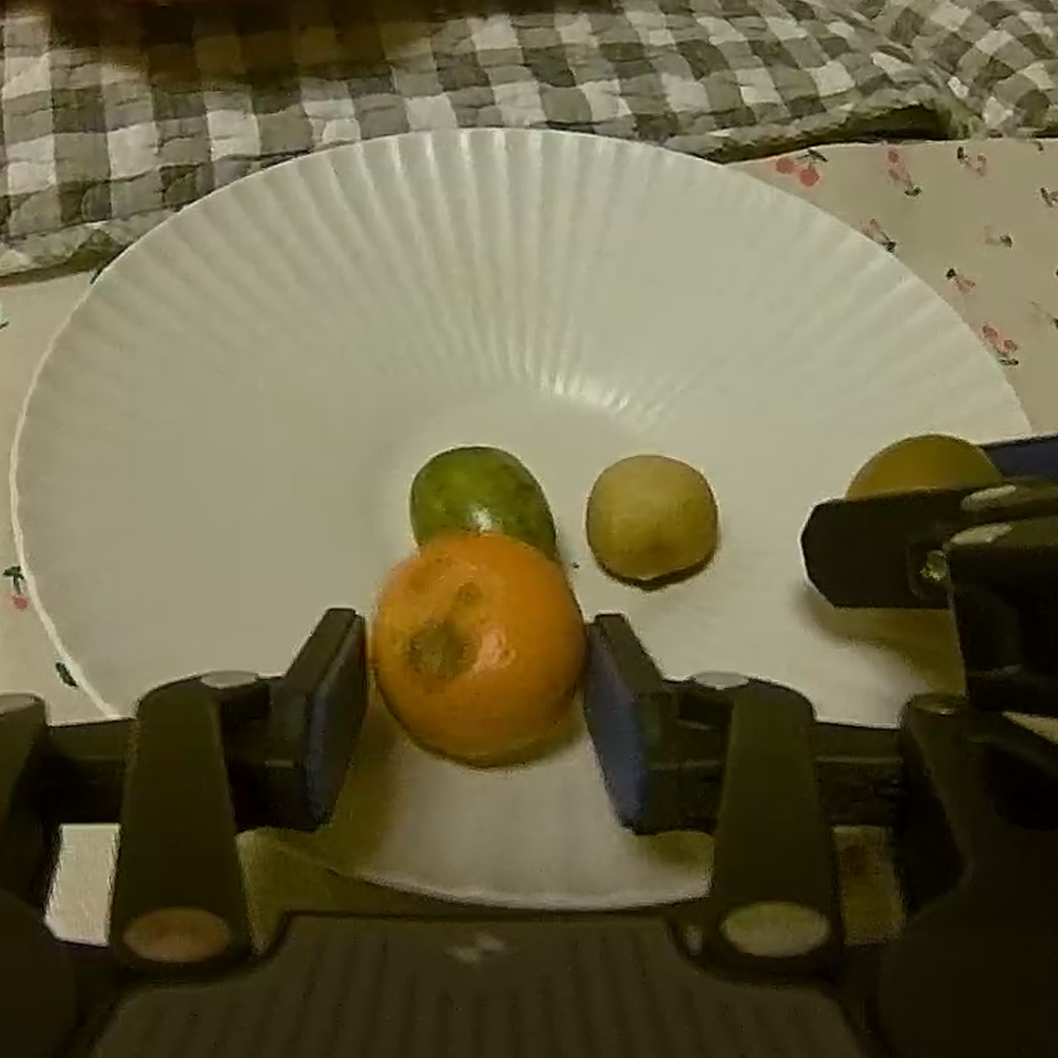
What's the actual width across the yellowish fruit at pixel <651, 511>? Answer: ~2.7 cm
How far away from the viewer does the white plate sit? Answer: ~22.3 cm
